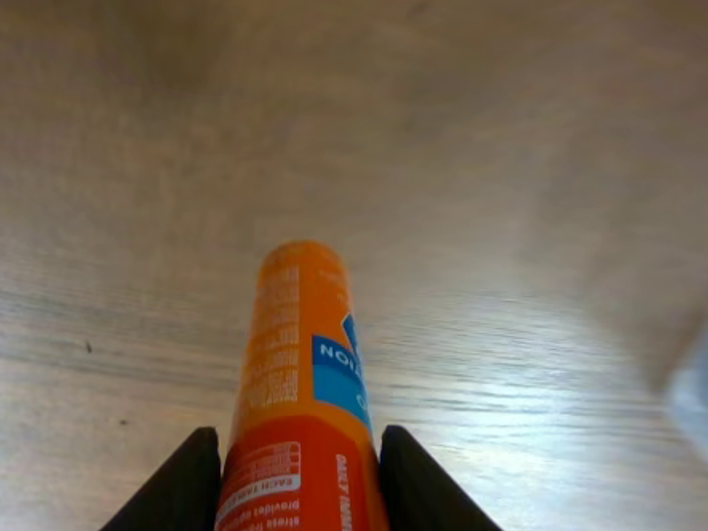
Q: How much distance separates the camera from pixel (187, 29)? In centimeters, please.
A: Approx. 18.1 centimeters
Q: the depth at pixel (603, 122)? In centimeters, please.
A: Approx. 22.0 centimeters
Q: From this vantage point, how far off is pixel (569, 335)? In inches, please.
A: Approx. 10.2 inches
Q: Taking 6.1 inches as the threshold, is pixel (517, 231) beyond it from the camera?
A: Yes
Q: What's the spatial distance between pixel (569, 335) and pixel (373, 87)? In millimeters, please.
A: Approx. 152 millimeters
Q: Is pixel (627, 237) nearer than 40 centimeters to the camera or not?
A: Yes
